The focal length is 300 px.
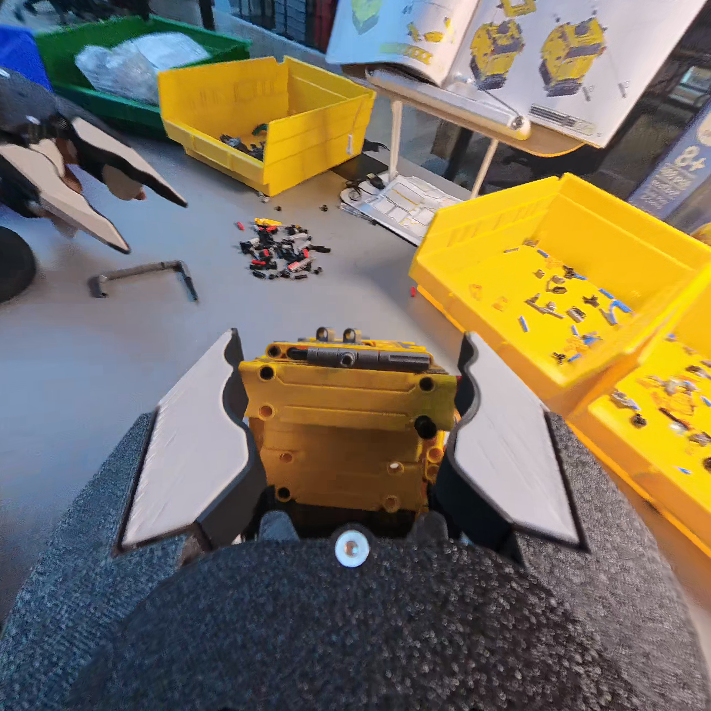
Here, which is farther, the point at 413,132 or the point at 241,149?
the point at 413,132

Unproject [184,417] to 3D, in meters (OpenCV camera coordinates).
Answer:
(-0.047, 0.017, 0.082)

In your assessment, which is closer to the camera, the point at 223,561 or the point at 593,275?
the point at 223,561

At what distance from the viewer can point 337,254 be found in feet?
1.34

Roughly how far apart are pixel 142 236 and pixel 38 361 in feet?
0.62

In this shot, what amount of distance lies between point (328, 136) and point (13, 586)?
1.993ft

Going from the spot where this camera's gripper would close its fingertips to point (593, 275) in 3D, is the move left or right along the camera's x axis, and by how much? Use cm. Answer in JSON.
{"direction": "right", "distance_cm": 35.5}

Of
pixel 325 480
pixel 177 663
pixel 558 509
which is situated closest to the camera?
pixel 177 663

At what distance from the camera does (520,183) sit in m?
1.97

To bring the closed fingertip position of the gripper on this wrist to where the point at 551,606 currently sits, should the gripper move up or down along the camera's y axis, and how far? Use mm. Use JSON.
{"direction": "down", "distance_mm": 52}

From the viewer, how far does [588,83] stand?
0.29 meters

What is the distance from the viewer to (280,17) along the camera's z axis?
13.240 feet

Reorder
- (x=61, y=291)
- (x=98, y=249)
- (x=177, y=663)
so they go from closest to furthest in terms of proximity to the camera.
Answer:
(x=177, y=663)
(x=61, y=291)
(x=98, y=249)

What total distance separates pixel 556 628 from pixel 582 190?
54.7 cm

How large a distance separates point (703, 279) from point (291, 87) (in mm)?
732

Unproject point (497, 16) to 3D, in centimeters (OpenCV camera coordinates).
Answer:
(14.5, -34.6, 30.5)

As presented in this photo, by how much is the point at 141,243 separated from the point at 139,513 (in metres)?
0.41

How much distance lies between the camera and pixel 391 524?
13.8cm

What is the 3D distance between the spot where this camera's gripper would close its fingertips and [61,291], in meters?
0.34

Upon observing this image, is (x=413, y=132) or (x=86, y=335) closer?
(x=86, y=335)

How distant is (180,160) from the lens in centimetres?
49.0

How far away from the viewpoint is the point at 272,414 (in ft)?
0.42

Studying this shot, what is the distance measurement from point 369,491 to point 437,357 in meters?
0.22

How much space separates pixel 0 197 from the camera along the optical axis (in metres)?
0.27

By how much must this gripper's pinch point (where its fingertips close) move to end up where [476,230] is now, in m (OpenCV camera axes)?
(0.153, -0.144, 0.225)

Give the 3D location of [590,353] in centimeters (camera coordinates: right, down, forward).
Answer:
(26.0, -0.3, 33.1)

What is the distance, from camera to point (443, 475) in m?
0.07
